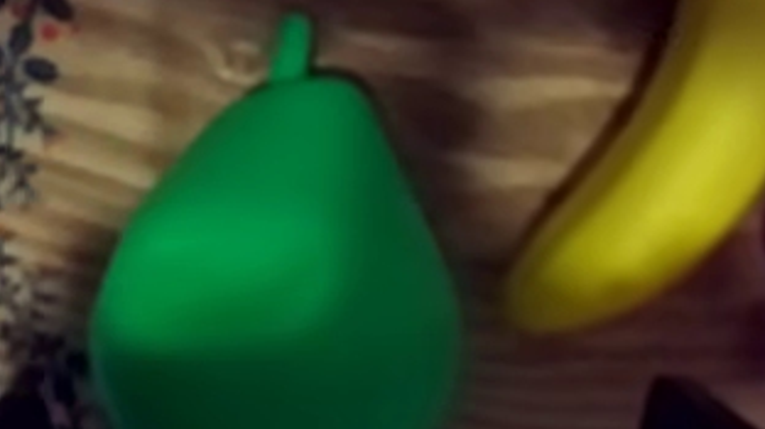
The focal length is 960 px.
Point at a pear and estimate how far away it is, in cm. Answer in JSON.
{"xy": [275, 322], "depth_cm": 13.8}
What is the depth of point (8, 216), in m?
0.182
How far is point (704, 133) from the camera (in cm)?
16.2
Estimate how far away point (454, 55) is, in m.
0.190
